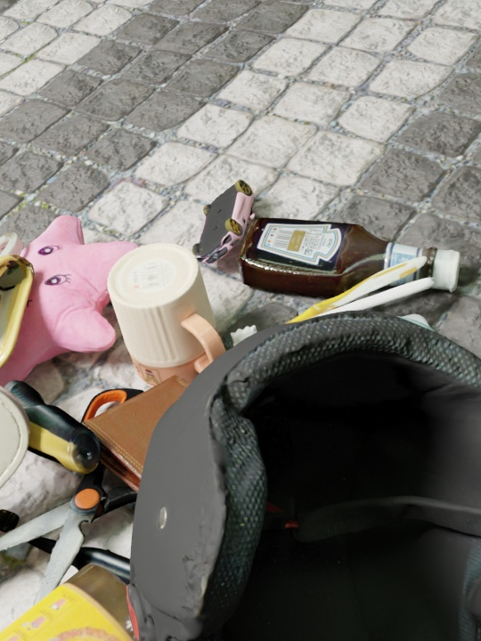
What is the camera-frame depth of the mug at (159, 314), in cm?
69.8
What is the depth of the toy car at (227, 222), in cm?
81.9
